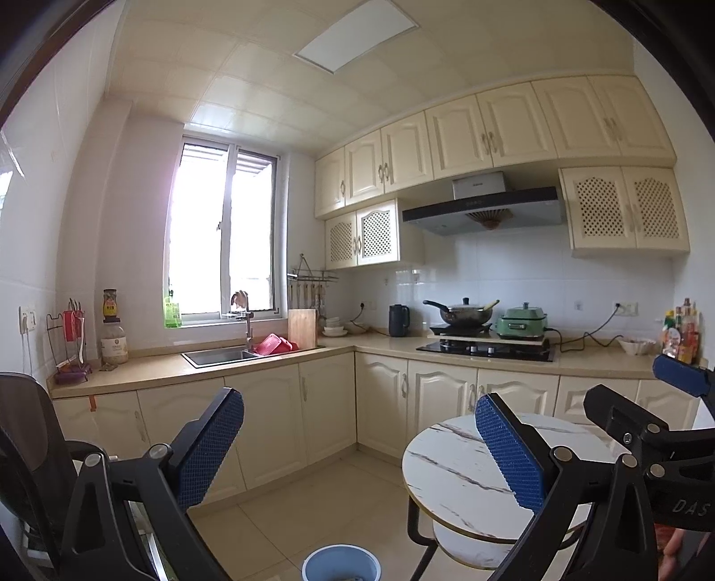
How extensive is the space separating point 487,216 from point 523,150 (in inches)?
19.73

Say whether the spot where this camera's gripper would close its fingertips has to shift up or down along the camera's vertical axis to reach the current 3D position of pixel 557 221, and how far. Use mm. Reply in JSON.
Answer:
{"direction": "up", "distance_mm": 600}

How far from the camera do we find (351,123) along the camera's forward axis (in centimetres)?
180.0

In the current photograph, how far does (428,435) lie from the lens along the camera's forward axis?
2.161ft

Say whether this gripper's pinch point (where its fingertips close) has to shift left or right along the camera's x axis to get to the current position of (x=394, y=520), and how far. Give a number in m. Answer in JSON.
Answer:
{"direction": "right", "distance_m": 0.187}

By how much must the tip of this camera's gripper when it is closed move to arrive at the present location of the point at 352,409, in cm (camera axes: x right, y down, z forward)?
(-3.7, 67.2, 182.0)

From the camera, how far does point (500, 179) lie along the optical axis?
4.524ft

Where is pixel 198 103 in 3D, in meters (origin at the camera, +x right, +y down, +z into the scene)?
(-1.098, -1.448, 1.266)

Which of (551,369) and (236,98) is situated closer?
(551,369)

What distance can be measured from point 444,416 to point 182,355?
160.8cm

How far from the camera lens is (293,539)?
0.949 meters

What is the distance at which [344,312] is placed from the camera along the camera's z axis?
8.557 feet

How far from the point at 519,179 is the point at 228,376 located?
6.774 feet

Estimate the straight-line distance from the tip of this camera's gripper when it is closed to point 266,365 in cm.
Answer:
140.0

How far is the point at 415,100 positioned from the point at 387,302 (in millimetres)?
1709

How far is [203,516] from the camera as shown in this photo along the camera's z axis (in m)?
0.967

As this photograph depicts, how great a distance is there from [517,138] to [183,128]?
2254 millimetres

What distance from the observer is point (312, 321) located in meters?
1.992

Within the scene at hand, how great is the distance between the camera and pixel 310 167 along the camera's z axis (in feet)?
7.588

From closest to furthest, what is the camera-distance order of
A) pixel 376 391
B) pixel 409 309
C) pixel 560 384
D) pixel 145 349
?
1. pixel 560 384
2. pixel 145 349
3. pixel 376 391
4. pixel 409 309

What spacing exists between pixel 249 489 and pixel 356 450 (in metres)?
0.835

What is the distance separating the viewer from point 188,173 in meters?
1.567

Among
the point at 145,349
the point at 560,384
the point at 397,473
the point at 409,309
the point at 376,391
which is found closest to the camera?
the point at 560,384

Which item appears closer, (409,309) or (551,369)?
(551,369)

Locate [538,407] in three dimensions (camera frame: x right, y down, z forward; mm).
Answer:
(921, 482, 1134)

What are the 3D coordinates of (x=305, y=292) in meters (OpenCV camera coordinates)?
(-0.436, -0.163, 2.304)

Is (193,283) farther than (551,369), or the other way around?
(193,283)
